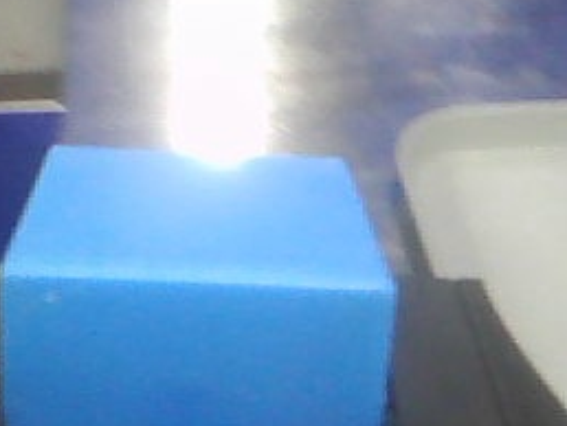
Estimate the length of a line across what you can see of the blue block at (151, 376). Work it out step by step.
Physical size ≈ 3.5 cm
Opposite edges: (2, 373), (385, 383)
Size in pixels = √((385 − 2)² + (383 − 373)²) = 383 px
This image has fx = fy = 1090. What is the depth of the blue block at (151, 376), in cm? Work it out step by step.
Depth = focal length × physical size ÷ size in pixels = 1090 × 3.5 ÷ 383 = 10.0 cm
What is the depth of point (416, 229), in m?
0.38
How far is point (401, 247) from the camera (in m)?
0.39
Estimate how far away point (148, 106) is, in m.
0.45
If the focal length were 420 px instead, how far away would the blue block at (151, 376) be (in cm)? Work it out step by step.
Depth = focal length × physical size ÷ size in pixels = 420 × 3.5 ÷ 383 = 3.8 cm
